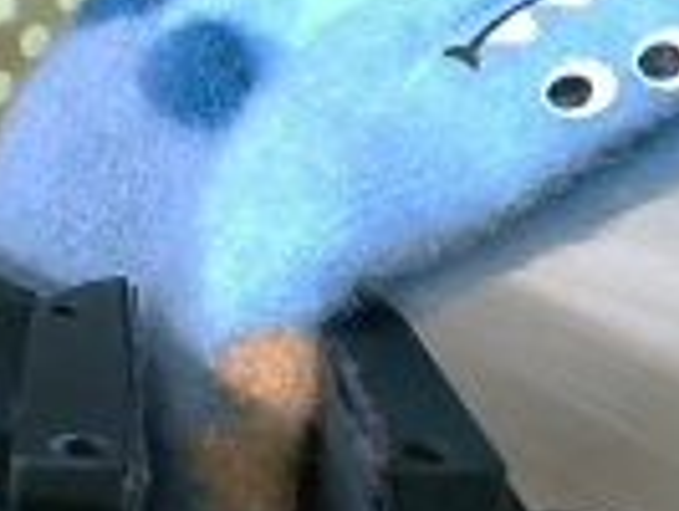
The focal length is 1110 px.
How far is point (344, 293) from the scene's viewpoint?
9.2cm

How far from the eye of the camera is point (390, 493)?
0.228 ft

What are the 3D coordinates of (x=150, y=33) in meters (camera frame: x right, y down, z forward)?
(-0.018, -0.021, 0.103)

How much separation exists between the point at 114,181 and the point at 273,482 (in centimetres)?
3.2

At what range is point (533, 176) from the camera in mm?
87

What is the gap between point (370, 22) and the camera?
3.76 inches

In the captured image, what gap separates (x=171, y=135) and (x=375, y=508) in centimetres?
4.4

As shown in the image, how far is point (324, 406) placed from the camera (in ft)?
0.287

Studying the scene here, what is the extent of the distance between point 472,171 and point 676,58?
16 millimetres

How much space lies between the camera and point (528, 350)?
0.227 metres

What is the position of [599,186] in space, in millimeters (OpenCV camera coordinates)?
(19, -5, 91)

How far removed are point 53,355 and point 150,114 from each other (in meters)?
0.028

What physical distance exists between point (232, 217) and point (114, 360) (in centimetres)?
1.9

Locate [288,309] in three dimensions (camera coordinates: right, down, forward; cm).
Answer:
(-0.4, 0.4, 9.0)

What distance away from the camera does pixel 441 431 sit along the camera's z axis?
0.075 metres

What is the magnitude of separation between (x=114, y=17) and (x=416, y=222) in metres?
0.037

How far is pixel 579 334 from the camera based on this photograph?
225 mm

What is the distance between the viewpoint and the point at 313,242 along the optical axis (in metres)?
0.090
